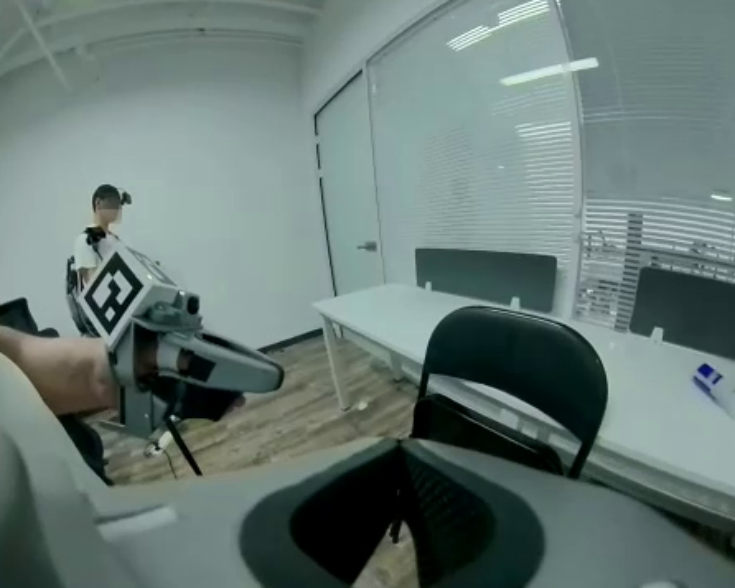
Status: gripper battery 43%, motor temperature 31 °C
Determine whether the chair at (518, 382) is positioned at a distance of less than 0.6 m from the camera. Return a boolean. true
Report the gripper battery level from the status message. 43%
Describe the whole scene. This is an office-like room with white walls, a wood-look floor and a glass wall with blinds. A black chair stands by a long white table with dark divider panels, and a person wearing a cap or headgear stands at the left. In the foreground, an arm extends from the left with a grey gripper device that carries a black-and-white square marker.
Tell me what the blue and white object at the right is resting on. It is resting on the white table.
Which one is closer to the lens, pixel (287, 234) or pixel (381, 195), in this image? pixel (381, 195)
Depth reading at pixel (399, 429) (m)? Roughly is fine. 1.3 m
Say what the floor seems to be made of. The floor seems to be made of wood or wood-look planks.
